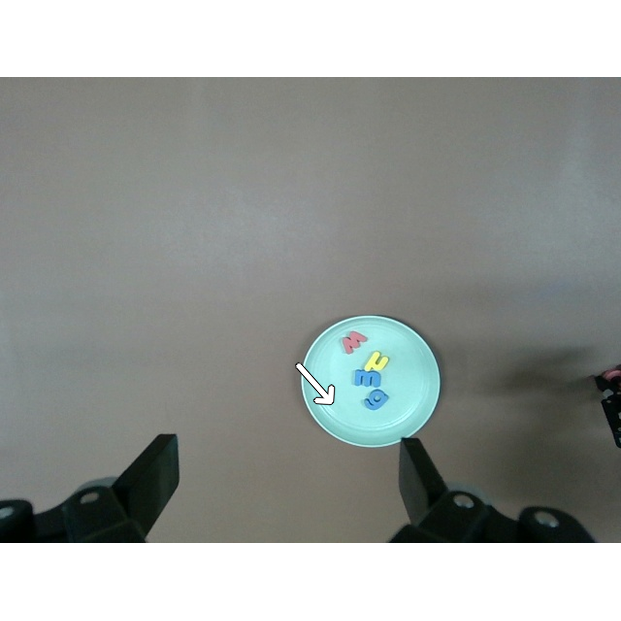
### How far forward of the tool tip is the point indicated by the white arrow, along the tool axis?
Approx. 409 millimetres

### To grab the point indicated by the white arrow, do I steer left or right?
Right

